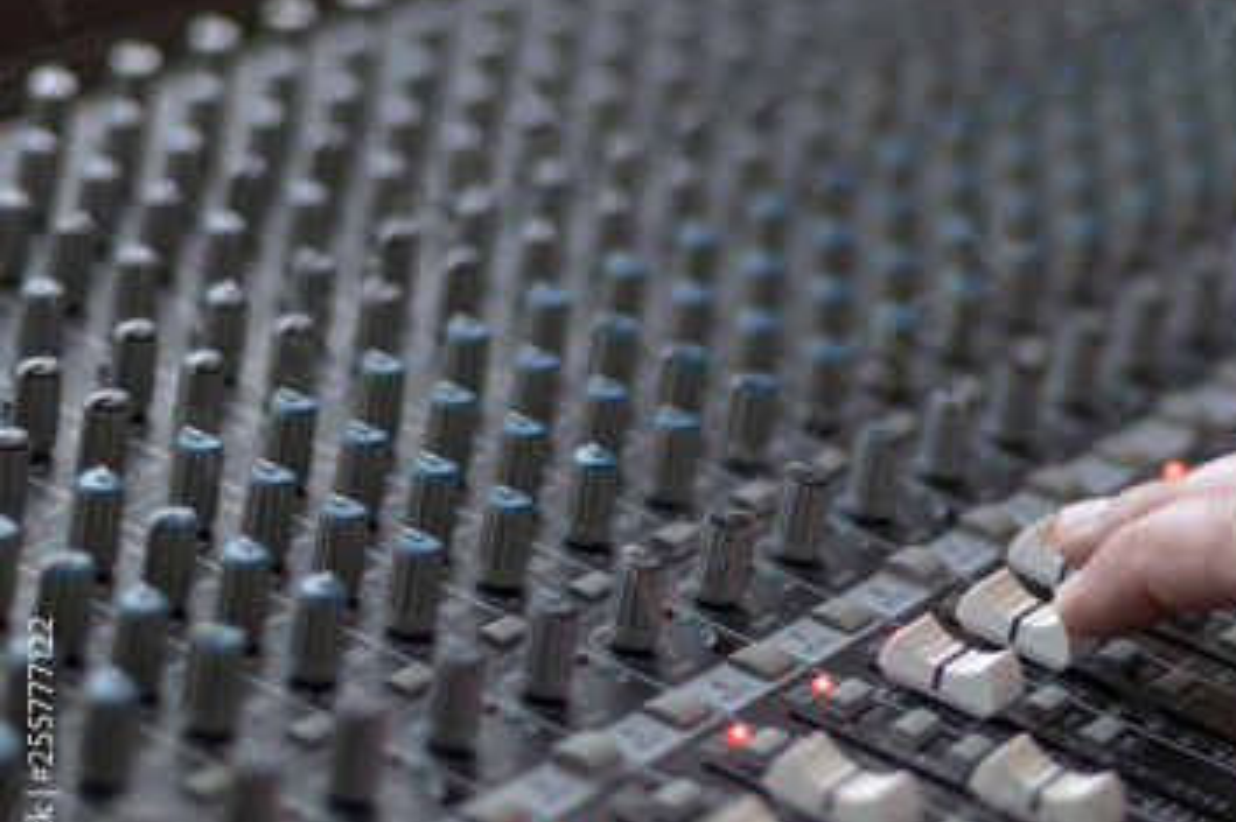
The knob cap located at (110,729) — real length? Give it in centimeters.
1.6cm
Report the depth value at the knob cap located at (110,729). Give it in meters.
0.472m
